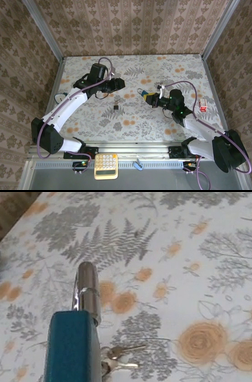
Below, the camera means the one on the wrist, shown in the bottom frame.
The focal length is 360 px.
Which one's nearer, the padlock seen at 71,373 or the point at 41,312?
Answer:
padlock seen at 71,373
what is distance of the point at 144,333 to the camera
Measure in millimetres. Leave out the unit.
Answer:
350
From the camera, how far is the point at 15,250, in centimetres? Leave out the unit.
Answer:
62.3
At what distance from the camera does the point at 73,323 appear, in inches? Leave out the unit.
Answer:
3.5
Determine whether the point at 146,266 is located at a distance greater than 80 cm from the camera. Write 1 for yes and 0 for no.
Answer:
0
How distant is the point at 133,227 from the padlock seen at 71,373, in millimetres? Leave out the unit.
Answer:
408
